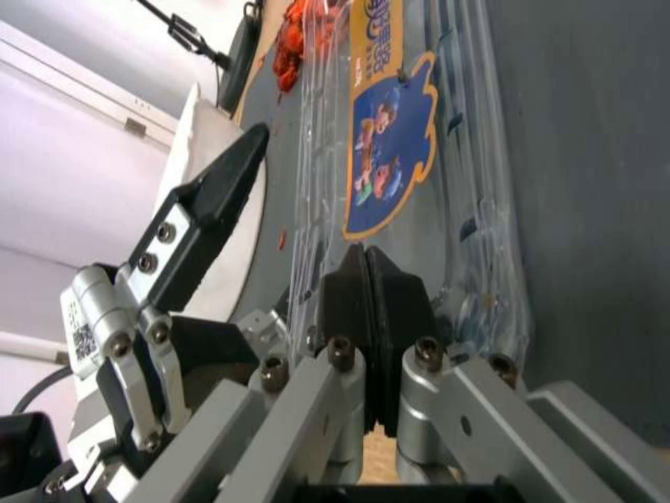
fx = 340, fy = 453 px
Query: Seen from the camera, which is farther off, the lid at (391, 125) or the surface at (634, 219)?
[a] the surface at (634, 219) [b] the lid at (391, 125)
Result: b
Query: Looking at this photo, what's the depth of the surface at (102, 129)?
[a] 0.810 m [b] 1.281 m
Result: a
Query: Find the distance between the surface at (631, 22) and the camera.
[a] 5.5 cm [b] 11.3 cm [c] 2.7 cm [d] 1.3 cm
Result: b
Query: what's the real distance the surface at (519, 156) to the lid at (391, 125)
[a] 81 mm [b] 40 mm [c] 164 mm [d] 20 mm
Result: a
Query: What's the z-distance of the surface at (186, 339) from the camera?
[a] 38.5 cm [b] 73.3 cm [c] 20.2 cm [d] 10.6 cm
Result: c
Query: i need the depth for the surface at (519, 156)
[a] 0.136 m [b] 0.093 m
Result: a
